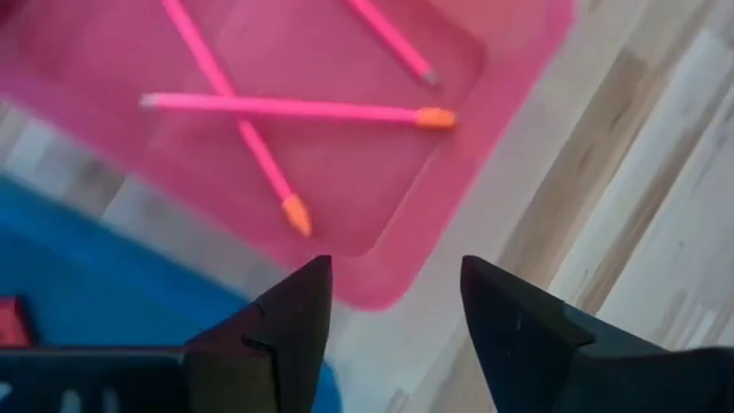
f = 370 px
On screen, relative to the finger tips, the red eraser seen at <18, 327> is lower.
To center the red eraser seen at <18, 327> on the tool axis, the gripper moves 20.2 centimetres left and 7.3 centimetres down.
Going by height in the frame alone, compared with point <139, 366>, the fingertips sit higher.
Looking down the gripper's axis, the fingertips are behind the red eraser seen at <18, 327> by 7.0 centimetres.
